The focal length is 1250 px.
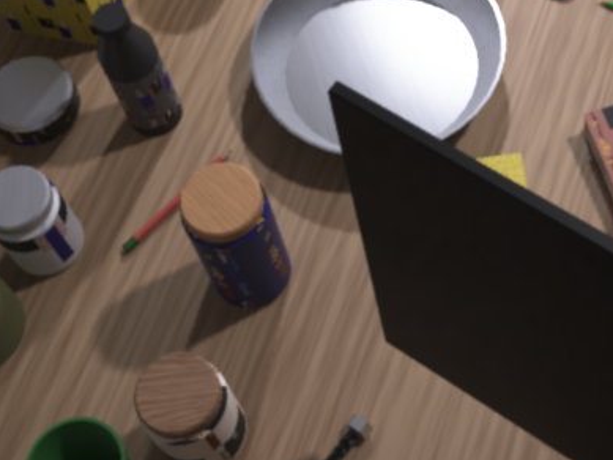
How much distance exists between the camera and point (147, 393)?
0.978m

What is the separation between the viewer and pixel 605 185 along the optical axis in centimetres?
111.7

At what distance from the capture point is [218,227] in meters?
0.984

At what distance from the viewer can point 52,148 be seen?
121.5cm
